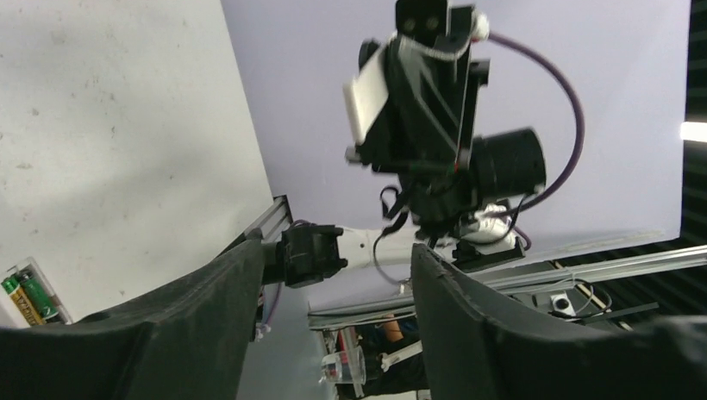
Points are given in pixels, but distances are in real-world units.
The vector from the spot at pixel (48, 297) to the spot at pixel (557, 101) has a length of 914 mm.
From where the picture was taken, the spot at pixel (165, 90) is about 446 mm away.
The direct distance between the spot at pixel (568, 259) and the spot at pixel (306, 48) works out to 811 mm.
